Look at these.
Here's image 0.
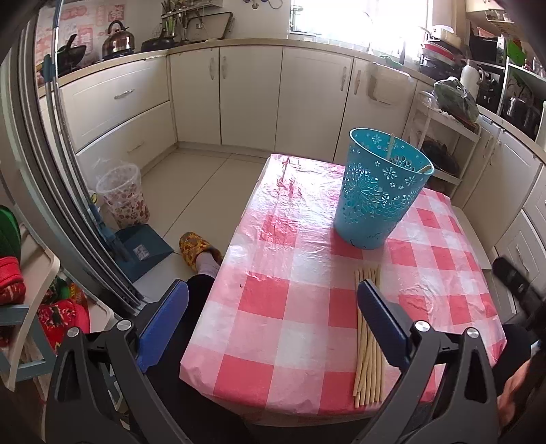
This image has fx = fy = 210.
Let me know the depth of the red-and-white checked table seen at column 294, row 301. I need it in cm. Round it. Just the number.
24

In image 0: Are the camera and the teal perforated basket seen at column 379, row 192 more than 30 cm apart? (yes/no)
No

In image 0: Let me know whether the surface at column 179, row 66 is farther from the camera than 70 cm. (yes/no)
Yes

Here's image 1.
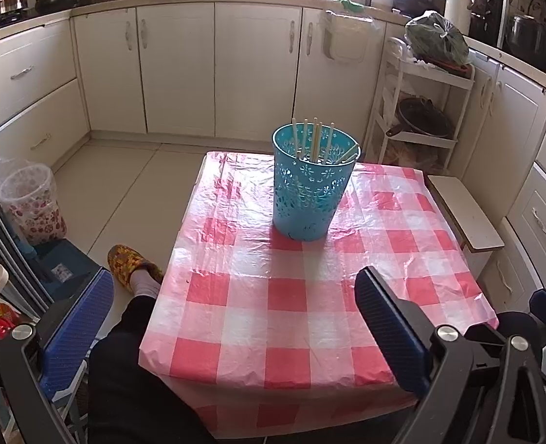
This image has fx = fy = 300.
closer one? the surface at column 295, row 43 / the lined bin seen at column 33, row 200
lined bin seen at column 33, row 200

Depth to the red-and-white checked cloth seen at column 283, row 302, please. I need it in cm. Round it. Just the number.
40

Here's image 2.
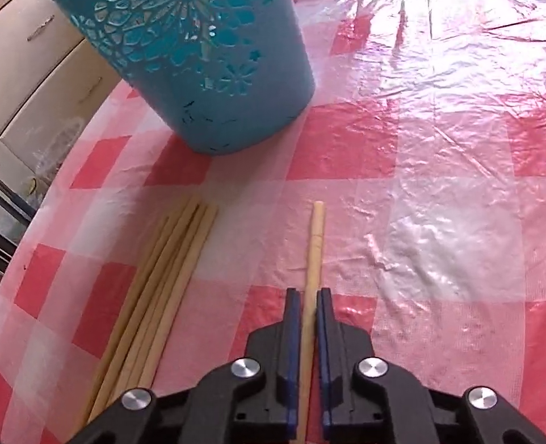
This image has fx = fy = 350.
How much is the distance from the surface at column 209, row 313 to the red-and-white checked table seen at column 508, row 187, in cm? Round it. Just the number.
14

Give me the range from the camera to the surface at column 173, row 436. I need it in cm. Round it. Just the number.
7

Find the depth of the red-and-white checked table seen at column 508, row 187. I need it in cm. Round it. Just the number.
12

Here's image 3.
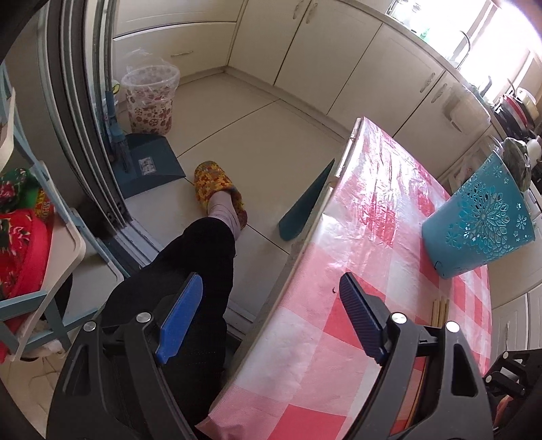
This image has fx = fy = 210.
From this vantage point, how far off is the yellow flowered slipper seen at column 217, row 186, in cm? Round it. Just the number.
56

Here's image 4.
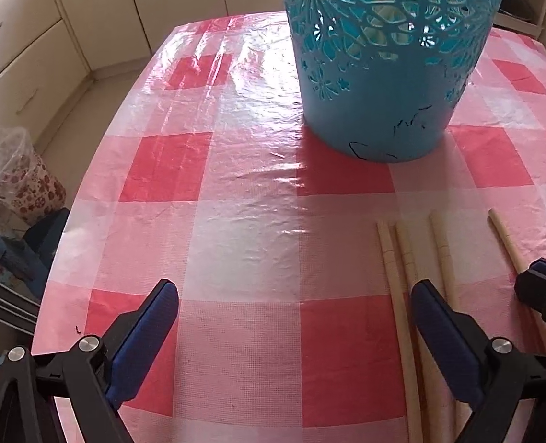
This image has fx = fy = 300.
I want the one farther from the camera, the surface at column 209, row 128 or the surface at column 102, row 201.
surface at column 209, row 128

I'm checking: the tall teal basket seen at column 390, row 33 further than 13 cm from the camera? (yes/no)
No

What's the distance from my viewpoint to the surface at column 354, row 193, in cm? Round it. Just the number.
15

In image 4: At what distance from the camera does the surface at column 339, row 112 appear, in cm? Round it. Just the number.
14

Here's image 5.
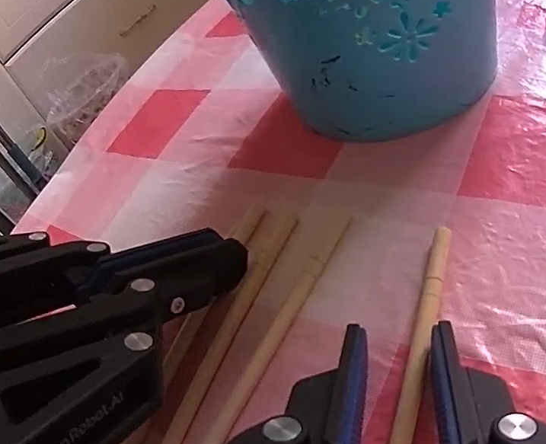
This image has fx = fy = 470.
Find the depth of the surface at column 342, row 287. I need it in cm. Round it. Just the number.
15

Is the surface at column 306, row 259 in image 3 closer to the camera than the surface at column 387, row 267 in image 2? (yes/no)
No

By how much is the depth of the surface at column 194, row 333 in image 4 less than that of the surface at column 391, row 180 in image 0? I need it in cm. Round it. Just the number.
9

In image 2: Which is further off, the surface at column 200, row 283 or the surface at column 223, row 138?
surface at column 223, row 138

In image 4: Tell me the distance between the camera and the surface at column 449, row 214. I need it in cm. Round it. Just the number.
14

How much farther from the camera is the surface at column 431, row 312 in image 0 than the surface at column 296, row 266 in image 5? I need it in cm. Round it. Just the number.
6

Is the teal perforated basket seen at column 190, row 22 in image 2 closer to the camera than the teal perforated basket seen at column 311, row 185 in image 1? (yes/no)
Yes

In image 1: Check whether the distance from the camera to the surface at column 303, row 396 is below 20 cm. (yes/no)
No

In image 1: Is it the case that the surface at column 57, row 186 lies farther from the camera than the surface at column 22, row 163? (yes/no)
Yes

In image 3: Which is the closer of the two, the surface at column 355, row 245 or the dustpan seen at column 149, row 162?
surface at column 355, row 245

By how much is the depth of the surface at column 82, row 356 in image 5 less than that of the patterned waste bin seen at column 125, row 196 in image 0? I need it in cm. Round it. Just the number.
61

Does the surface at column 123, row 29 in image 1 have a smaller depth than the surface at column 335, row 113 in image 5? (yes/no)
No

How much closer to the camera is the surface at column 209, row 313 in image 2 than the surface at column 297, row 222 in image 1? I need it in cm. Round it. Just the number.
32

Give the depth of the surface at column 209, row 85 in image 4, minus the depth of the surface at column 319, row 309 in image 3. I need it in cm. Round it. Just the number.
8

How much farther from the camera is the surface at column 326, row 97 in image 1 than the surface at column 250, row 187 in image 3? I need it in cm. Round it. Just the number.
51

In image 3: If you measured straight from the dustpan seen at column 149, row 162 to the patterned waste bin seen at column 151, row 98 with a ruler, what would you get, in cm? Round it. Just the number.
23

